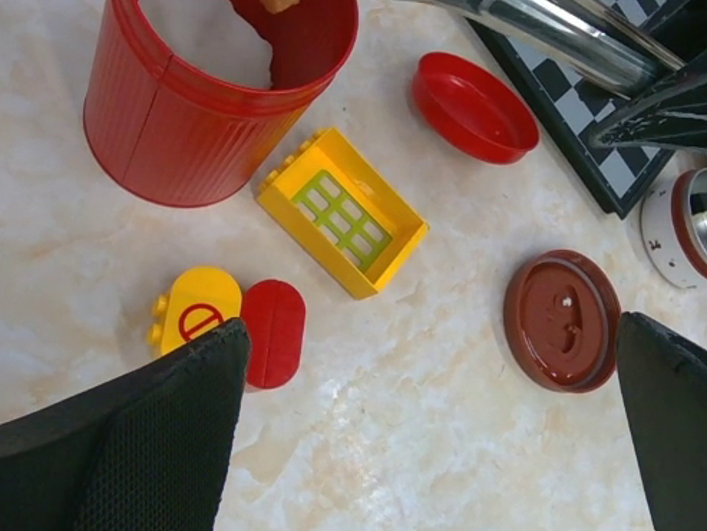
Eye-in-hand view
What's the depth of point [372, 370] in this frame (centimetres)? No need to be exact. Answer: Point [372, 370] lies at roughly 42 cm from the camera.
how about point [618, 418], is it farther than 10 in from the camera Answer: yes
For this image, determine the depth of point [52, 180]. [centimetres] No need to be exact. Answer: From where the picture was taken, point [52, 180] is about 37 cm away.
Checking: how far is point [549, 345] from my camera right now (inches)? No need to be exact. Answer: The distance from the camera to point [549, 345] is 19 in.
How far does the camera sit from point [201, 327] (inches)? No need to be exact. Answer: Point [201, 327] sits 14 in from the camera.
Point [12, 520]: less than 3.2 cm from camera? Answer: no
